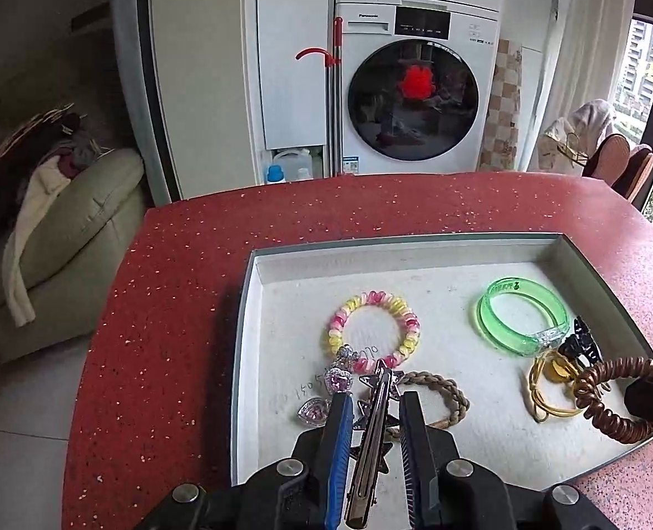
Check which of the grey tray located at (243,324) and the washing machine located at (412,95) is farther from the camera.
the washing machine
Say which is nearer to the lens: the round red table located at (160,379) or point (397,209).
the round red table located at (160,379)
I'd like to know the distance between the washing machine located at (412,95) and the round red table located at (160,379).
~1228 millimeters
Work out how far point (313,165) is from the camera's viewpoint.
~1348 millimeters
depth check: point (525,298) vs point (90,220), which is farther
point (90,220)
